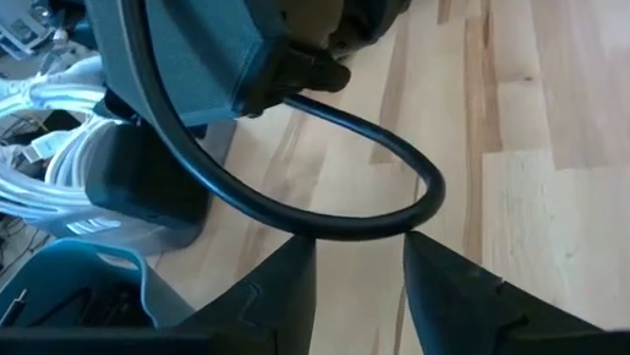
Prompt: does point (306,78) exceed 7 centimeters in distance from the camera
Response: yes

Prompt: how far away is point (244,132) from the camera in this shot
Response: approx. 44.2 centimeters

Prompt: Camera distance of point (170,214)?
Response: approx. 20.0 centimeters

Prompt: Estimate depth: point (464,321).
Response: approx. 6.8 centimeters

